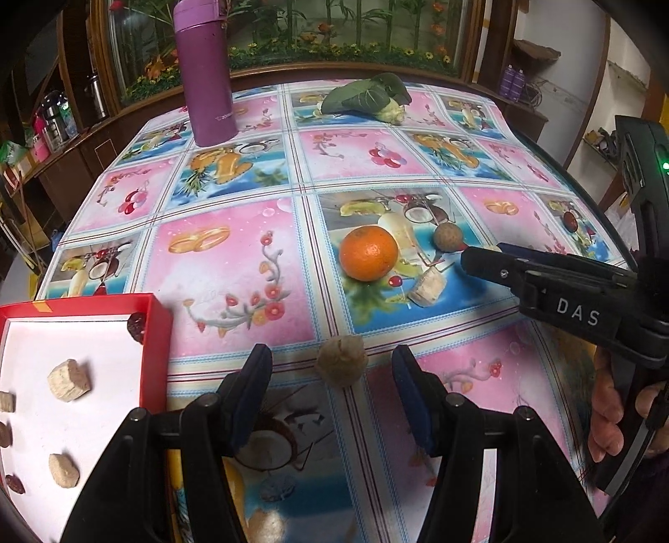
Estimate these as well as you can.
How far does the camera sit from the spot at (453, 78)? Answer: 91.0cm
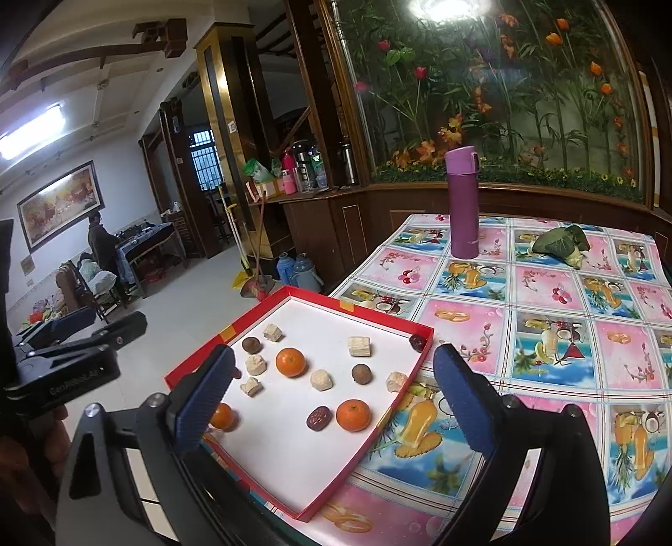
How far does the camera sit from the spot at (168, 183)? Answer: 383.0cm
